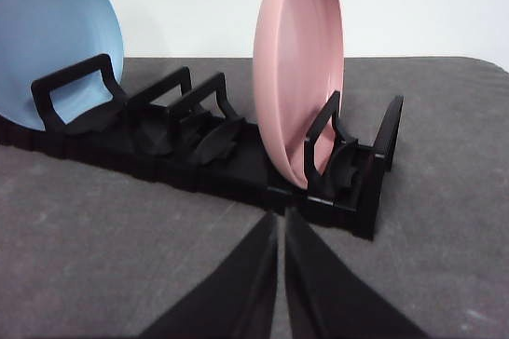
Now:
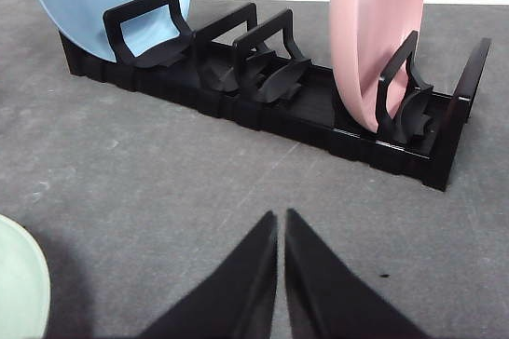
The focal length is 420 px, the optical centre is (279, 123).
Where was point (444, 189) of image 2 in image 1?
[371, 238]
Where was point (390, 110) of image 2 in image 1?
[319, 165]
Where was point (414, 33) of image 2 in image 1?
[336, 93]
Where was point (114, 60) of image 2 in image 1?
[42, 128]
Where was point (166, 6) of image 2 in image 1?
[98, 71]
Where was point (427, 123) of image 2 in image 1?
[354, 175]
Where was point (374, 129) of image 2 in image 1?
[304, 186]
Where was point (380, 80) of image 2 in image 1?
[306, 140]
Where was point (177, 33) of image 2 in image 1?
[110, 97]
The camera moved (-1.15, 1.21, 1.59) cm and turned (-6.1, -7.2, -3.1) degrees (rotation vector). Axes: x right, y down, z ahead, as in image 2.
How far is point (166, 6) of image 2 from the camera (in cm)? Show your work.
In image 1: (98, 71)
Lens distortion: small
Without the rotation = (98, 71) rotated by (6.1, 7.2, 3.1) degrees = (159, 20)
Parallax in y = 20 − 6 = 14 px
Pixels from centre = 20 − 123 = -103 px
Depth = (focal length × move down − pixels from centre × move ahead) ÷ parallax = (420 × 1.21 − (-103) × 1.59) ÷ 14 = (508.2 − (-163.77)) ÷ 14 = 671.97 ÷ 14 = 48.0 cm
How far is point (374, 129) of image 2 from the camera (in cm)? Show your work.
In image 1: (304, 186)
Lens distortion: small
Without the rotation = (304, 186) rotated by (6.1, 7.2, 3.1) degrees = (355, 144)
Parallax in x = 355 − 374 = -19 px
Pixels from centre = 355 − 279 = 76 px
Depth = (focal length × move right − pixels from centre × move ahead) ÷ parallax = (420 × (-1.15) − 76 × 1.59) ÷ (-19) = (-483 − 120.84) ÷ (-19) = -603.84 ÷ (-19) = 31.8 cm
